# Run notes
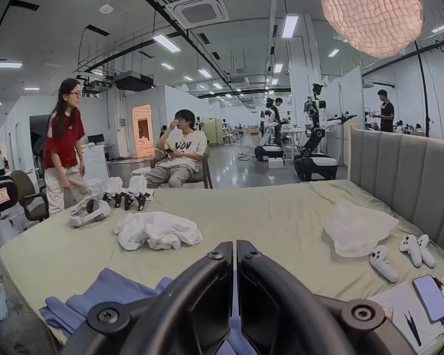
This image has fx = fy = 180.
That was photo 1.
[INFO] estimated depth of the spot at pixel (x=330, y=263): 0.43 m
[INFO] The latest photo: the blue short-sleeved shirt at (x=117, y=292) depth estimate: 0.39 m
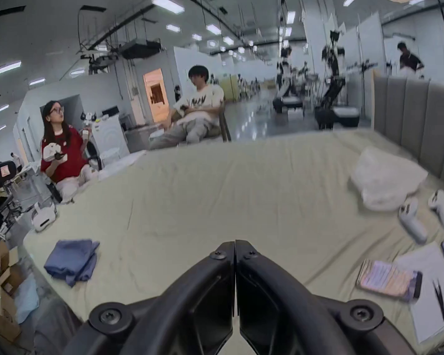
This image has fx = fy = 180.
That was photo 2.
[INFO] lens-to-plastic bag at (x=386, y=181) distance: 0.37 m
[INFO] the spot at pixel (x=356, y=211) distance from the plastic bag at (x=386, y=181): 0.14 m
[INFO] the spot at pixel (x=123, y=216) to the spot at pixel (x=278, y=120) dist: 3.39 m
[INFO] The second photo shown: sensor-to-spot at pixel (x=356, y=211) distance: 0.40 m
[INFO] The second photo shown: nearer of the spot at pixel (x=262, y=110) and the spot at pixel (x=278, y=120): the spot at pixel (x=278, y=120)
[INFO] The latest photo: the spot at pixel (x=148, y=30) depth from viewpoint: 5.28 m
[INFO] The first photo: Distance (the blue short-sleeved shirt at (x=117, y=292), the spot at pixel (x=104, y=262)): 0.18 m
